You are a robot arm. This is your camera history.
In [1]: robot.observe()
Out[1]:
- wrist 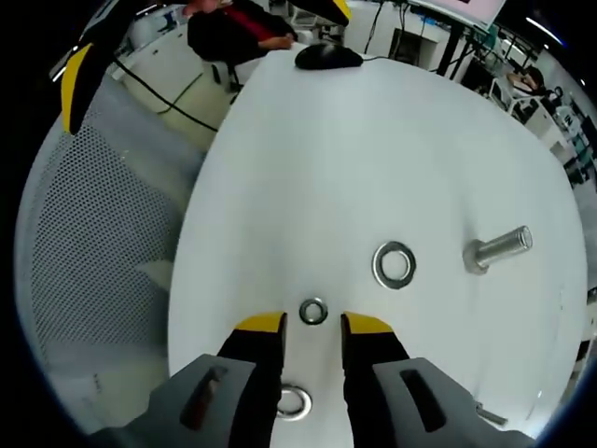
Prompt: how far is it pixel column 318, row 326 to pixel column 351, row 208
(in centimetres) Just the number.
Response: 8.8

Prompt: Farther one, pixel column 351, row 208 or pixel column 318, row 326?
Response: pixel column 351, row 208

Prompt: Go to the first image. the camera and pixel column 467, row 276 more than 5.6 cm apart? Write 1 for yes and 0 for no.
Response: 1

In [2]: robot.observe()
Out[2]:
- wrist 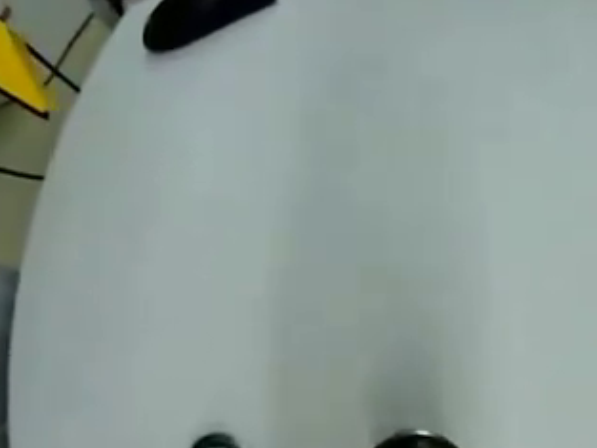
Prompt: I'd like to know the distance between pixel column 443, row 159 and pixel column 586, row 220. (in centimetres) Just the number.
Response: 8.0

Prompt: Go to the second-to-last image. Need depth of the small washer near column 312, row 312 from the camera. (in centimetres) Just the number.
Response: 12.3

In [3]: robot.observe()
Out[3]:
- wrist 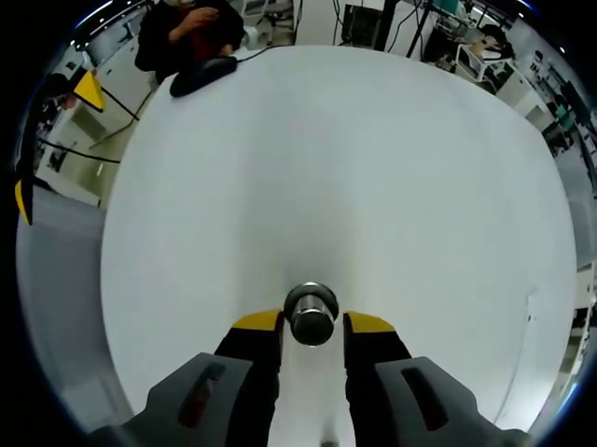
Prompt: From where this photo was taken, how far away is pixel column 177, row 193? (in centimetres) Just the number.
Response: 16.1

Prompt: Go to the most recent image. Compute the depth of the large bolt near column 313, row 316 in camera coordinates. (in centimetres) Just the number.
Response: 7.6

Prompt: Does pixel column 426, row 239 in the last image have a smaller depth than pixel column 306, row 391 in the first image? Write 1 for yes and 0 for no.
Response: 0

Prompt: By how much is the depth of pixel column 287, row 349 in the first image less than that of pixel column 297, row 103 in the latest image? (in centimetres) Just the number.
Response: 7.3

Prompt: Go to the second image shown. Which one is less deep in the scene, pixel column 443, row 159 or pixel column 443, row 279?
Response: pixel column 443, row 279

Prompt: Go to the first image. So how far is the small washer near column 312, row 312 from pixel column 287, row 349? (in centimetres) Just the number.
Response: 3.1

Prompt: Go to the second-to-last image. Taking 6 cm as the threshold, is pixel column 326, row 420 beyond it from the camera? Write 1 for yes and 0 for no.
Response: 1

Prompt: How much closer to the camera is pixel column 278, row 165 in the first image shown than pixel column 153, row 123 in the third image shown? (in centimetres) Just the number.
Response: 2.9

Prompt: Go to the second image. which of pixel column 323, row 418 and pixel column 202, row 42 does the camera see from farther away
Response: pixel column 202, row 42

